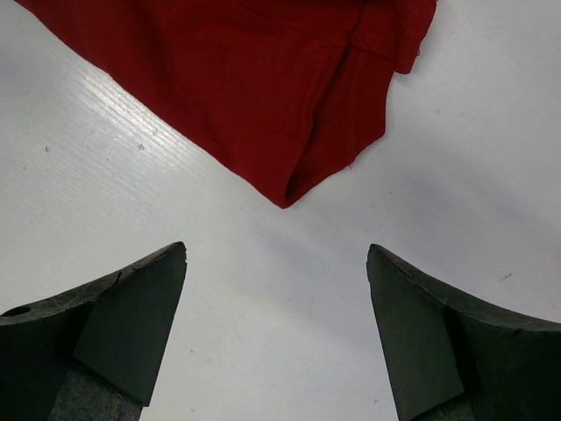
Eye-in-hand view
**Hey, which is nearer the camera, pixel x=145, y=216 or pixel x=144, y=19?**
pixel x=144, y=19

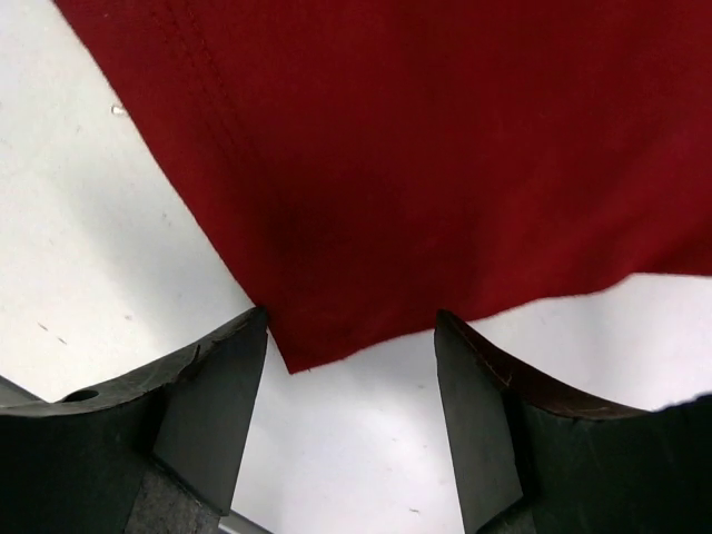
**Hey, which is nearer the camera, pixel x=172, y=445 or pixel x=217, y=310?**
pixel x=172, y=445

